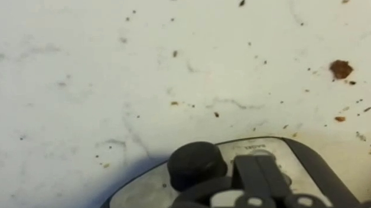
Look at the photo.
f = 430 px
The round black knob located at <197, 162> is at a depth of 21 cm.
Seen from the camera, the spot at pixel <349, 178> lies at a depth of 29 cm.
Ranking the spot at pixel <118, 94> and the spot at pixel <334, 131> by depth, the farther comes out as the spot at pixel <334, 131>.
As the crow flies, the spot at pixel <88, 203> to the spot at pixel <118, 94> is 7 cm.
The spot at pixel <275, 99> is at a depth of 25 cm.
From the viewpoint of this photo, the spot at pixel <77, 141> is 23 cm away.
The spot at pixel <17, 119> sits 22 cm from the camera.
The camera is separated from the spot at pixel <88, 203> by 25 cm.
